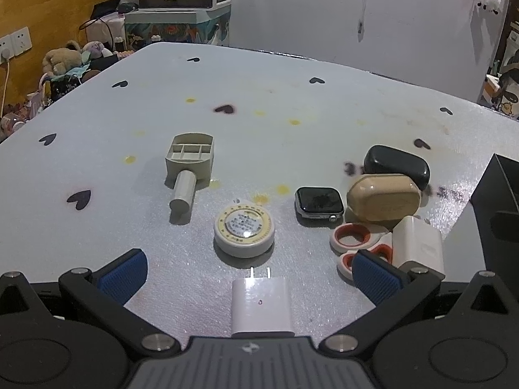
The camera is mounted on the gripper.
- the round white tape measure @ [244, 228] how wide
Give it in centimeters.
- 4.9 centimeters.
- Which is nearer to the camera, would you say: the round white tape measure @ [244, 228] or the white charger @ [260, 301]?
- The white charger.
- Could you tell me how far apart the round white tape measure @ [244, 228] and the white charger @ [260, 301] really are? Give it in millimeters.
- 73 millimeters.
